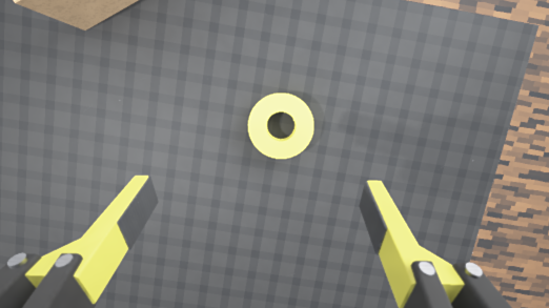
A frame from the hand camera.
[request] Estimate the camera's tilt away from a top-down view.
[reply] Roughly 11°
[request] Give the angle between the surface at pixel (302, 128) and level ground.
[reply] Roughly 0°
